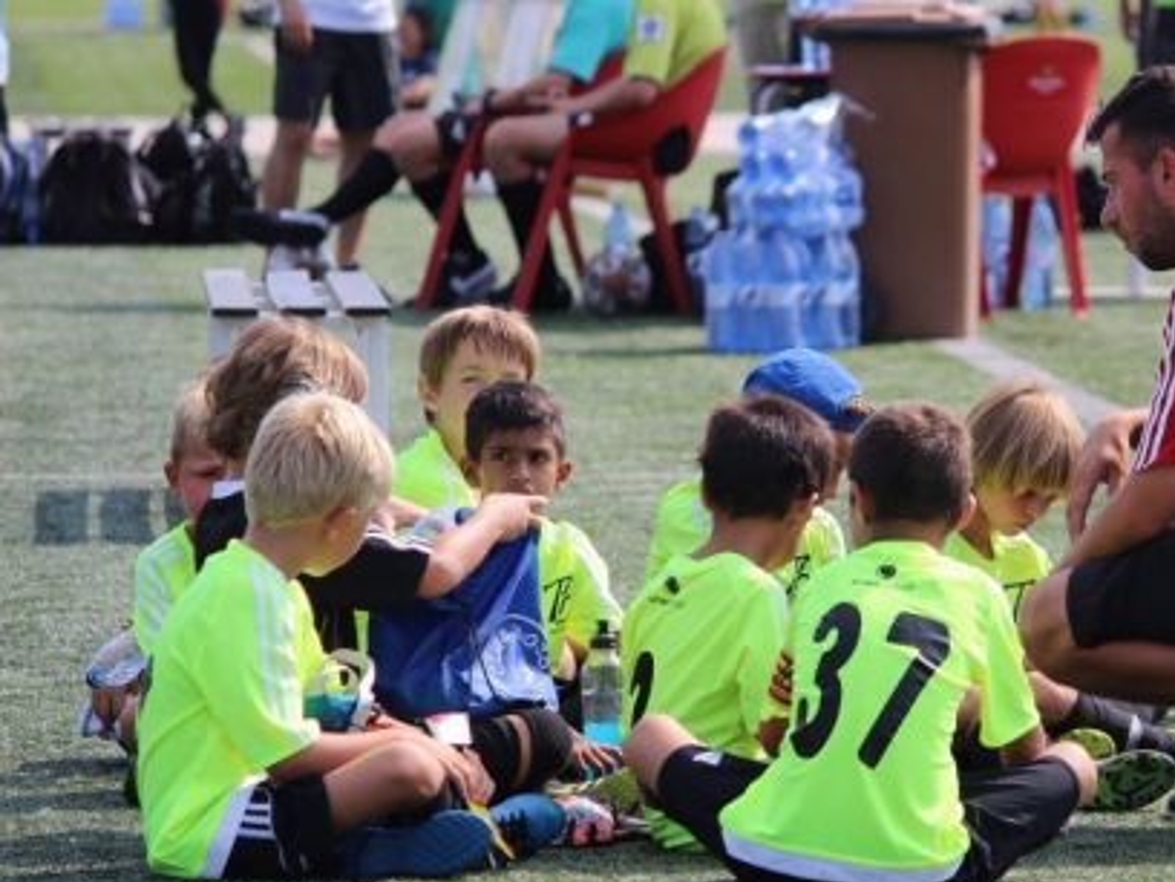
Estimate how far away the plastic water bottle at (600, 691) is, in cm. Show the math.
Endpoints: (601, 622), (603, 745)
Actual size ≈ 23.8 cm
Apparent size = √((603 - 601)² + (745 - 622)²) = 123 px
Focal length ≈ 6810 px
Distance from the camera = focal length · actual size / apparent size = 6810 · 23.8 / 123 = 1317.7 cm
